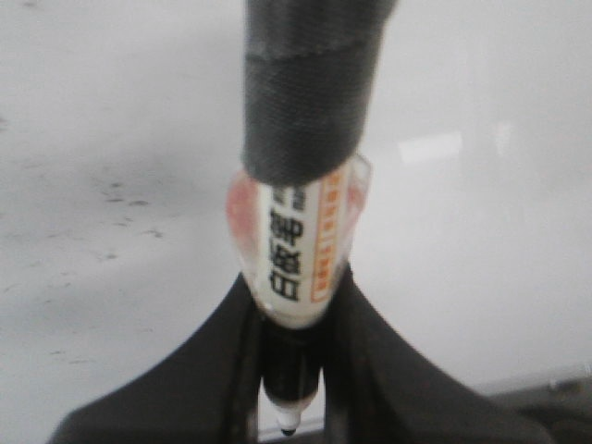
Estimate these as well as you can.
At what distance from the camera does the spot at <318, 238> appear (m)?
Answer: 0.087
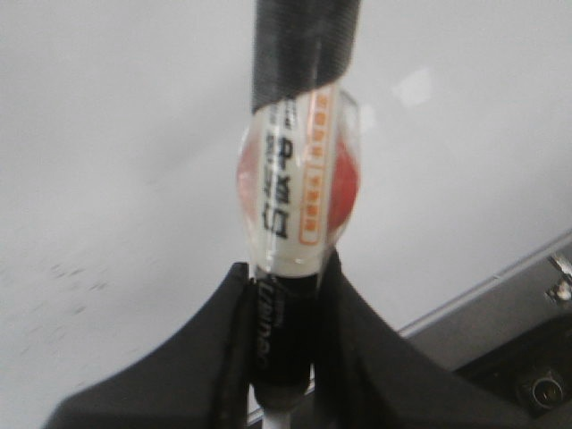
At what distance from the camera does the spot at <283, 70> appear (m)?
Answer: 0.082
